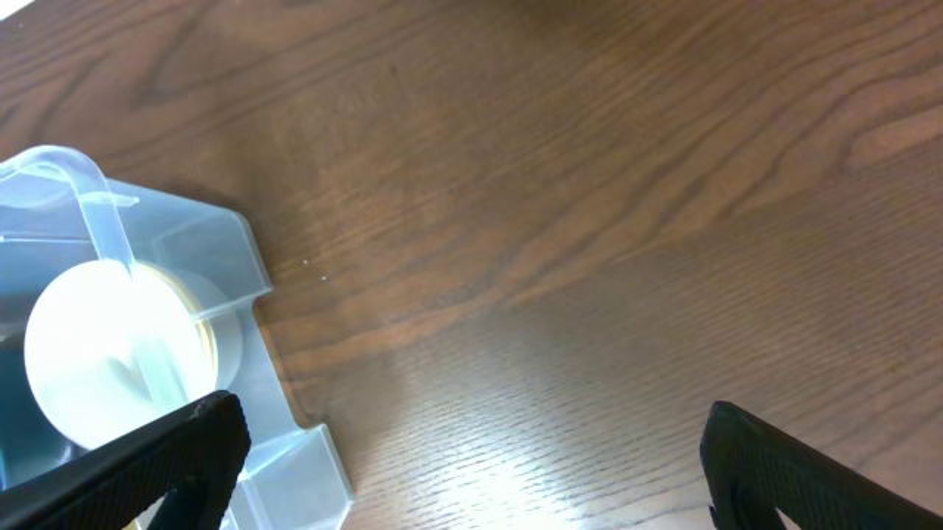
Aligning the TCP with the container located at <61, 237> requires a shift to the left.
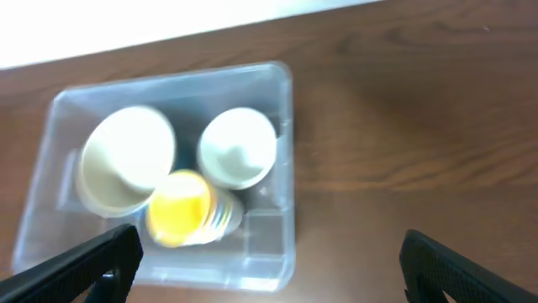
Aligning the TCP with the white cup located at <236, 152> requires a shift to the left.
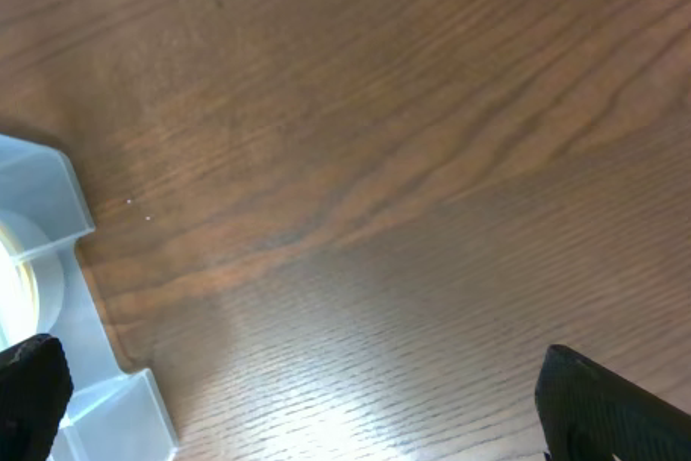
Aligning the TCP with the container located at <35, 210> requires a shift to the left.
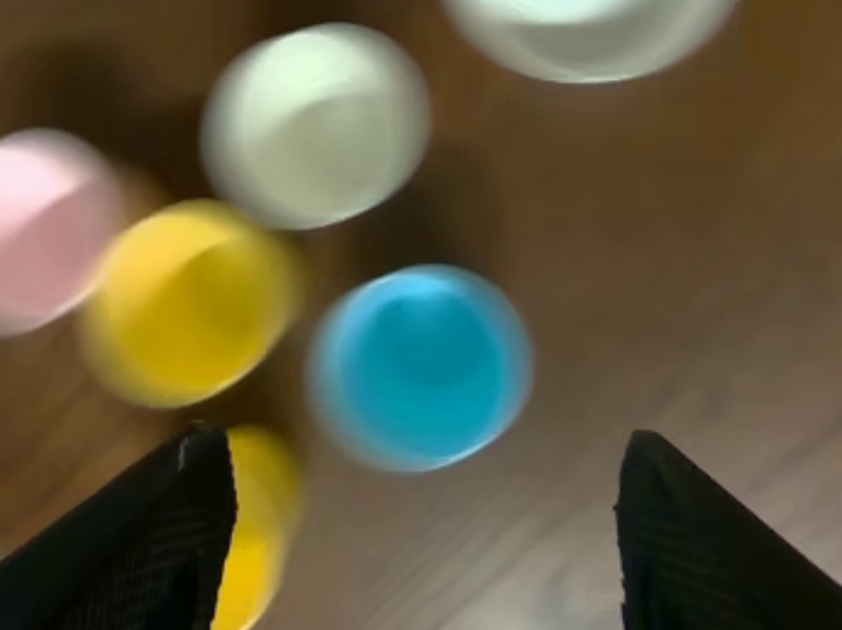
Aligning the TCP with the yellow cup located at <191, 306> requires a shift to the left.
